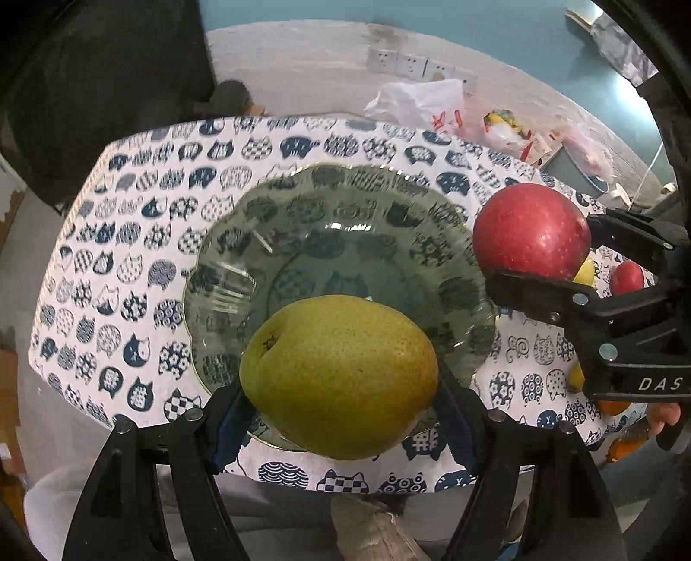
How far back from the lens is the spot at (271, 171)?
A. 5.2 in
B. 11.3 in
B
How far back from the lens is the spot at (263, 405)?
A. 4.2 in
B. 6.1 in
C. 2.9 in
C
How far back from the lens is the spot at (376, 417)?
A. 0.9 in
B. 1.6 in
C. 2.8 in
C
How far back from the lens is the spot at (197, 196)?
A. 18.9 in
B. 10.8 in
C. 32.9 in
B
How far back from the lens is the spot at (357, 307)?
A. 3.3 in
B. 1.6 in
A
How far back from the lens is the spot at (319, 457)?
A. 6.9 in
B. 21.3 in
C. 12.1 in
A
